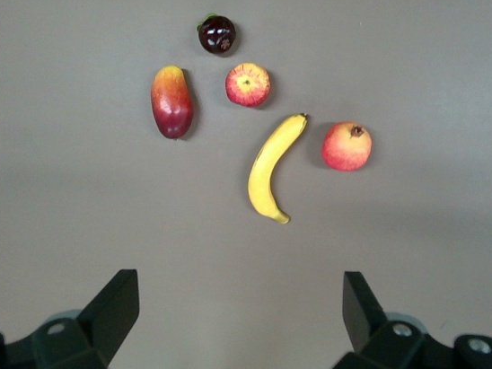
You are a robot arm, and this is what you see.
<question>Would cropping away the left half of this picture keep the apple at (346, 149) in view?</question>
<answer>yes</answer>
<question>One statement says the apple is right of the image centre; another says it is left. Which should be rejected, the first or the second?</question>
<answer>the second</answer>
